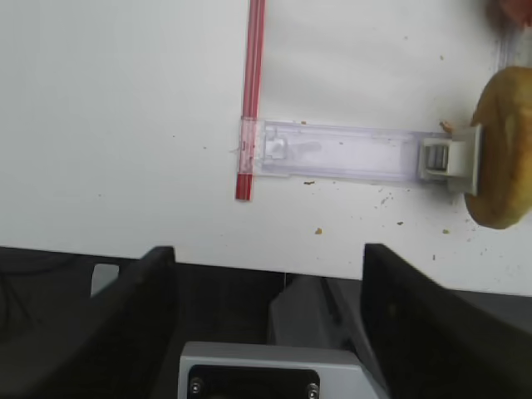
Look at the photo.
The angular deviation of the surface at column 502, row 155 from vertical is 2 deg.
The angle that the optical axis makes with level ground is 83 deg.
